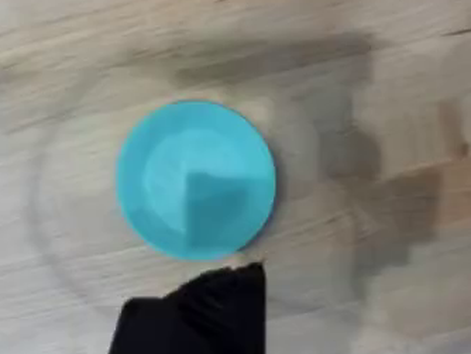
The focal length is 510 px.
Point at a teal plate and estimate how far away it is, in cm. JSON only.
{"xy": [198, 175], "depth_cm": 37.3}
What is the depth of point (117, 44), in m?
0.356
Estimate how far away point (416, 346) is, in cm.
42.0
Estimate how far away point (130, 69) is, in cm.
36.0
